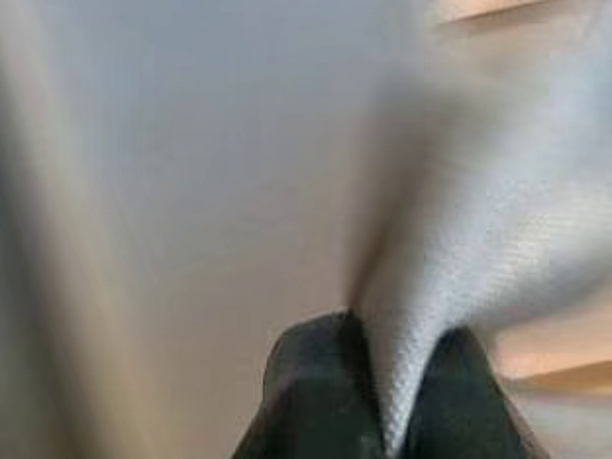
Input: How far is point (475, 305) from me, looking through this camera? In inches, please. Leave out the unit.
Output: 3.0
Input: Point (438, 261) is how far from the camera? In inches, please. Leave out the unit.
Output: 3.0
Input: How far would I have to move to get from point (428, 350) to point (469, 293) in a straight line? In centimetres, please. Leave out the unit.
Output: 0.8
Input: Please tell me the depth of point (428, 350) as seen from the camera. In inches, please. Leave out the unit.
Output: 2.9
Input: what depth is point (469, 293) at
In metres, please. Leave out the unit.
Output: 0.077
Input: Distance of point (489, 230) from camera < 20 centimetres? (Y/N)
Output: Y
